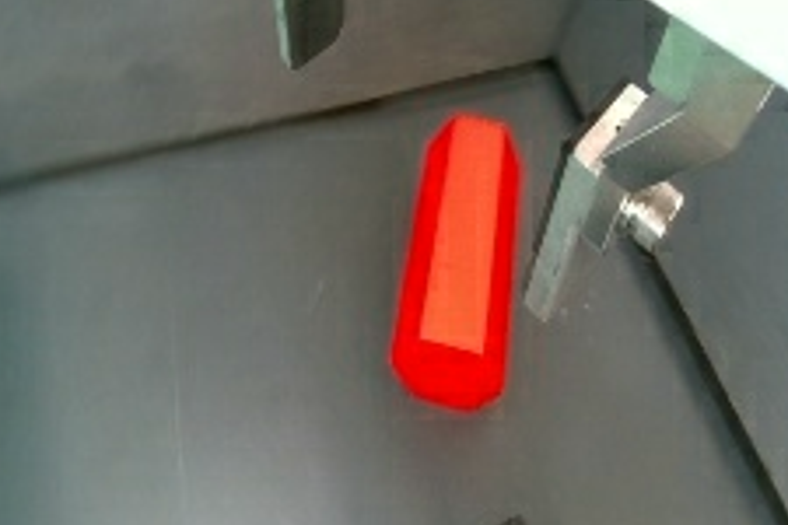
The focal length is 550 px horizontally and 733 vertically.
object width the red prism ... 49 millimeters.
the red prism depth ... 227 millimeters.
